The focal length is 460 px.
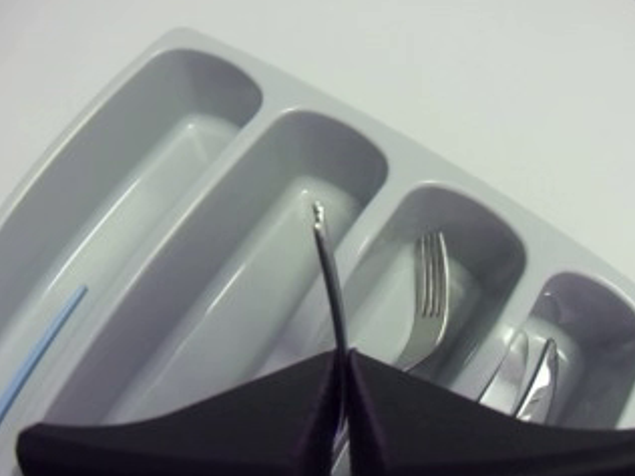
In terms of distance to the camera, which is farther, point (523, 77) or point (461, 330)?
point (523, 77)

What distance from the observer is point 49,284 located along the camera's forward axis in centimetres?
22.5

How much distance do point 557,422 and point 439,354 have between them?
0.225 ft

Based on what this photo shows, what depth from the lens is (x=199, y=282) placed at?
8.36 inches

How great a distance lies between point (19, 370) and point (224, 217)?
14.9 centimetres

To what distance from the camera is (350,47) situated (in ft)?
0.950

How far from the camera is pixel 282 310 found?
0.714 ft

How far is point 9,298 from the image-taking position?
0.678 feet

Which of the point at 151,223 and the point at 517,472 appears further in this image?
the point at 151,223

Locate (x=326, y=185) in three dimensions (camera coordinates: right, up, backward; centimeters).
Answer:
(0.5, 2.7, -23.7)

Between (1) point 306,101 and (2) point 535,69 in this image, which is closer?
(1) point 306,101

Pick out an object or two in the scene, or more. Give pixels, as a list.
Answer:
- held fork (328, 274)

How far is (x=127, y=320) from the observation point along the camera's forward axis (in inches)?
6.92

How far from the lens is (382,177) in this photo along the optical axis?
0.188m

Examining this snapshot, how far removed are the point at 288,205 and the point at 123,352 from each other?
11.1 cm

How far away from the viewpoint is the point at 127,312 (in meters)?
0.174

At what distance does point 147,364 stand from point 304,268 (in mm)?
92

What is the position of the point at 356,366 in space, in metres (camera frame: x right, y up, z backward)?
(0.007, -0.024, -0.083)
